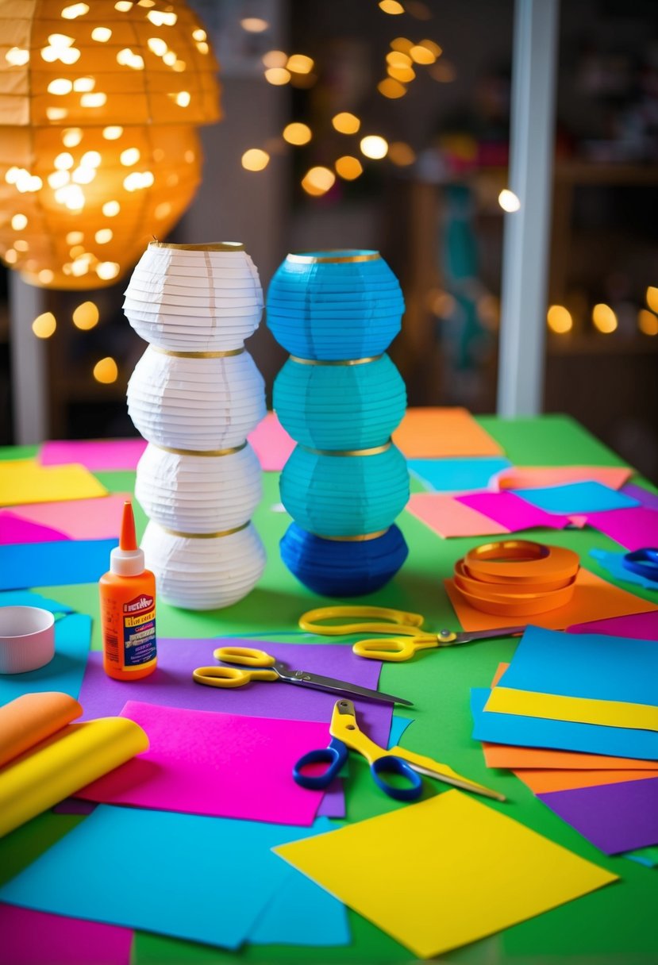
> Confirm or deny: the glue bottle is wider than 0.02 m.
yes
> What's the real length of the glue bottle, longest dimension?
0.14 m
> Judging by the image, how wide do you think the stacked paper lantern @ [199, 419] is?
0.11 m
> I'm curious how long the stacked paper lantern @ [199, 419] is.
0.30 m
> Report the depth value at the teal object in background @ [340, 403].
1.35 m
